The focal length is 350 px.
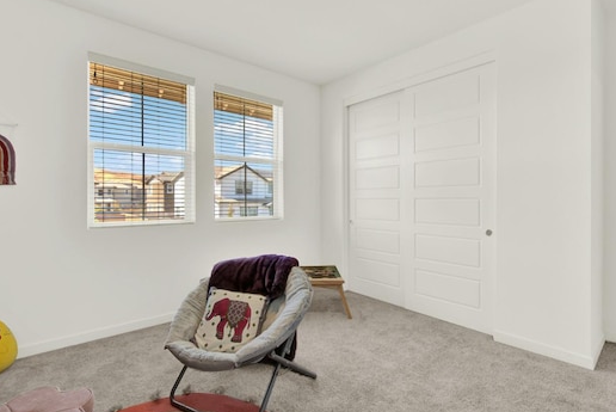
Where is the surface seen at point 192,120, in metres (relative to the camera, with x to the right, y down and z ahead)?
(-1.14, -0.86, 3.53)

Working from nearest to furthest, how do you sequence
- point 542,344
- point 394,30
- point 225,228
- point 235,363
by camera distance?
point 235,363
point 542,344
point 394,30
point 225,228

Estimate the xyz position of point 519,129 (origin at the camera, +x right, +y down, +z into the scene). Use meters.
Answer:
(1.70, -0.61, 2.69)

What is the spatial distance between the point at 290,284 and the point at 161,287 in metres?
1.64

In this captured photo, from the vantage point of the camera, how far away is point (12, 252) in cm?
266

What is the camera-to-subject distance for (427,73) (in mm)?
3364

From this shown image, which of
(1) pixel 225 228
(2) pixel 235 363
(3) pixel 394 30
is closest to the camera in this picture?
(2) pixel 235 363

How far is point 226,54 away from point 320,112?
4.80 ft

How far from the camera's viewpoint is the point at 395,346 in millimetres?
2756

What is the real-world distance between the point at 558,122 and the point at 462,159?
0.80m

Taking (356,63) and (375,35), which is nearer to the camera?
(375,35)

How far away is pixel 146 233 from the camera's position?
10.8 ft

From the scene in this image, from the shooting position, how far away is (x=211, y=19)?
3.01 meters

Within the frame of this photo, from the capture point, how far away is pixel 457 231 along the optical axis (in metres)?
3.18

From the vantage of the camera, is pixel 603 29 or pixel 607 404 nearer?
pixel 607 404

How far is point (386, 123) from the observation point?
3895mm

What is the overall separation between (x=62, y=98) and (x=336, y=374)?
9.76ft

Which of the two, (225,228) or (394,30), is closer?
(394,30)

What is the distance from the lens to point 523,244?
2679mm

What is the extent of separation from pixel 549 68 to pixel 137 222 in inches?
144

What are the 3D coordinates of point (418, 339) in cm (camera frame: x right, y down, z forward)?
(94, 113, 289)

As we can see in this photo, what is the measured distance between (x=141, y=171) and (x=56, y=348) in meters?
1.57

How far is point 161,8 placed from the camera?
9.38 ft
